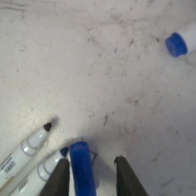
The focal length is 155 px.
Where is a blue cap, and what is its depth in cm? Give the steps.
Location: (82, 177)
Edges: (73, 176), (93, 173)
Apparent size = sqrt((93 - 73)^2 + (176 - 173)^2) = 20 px
Actual size: about 1.3 cm
Depth = focal length * actual size / apparent size = 155 * 1.3 / 20 = 10.1 cm
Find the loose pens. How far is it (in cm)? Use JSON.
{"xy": [25, 149], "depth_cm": 10.4}
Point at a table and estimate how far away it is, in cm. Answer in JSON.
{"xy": [16, 51], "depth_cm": 11.8}
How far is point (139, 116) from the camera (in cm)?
10.1
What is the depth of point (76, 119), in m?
0.109
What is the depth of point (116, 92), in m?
0.103
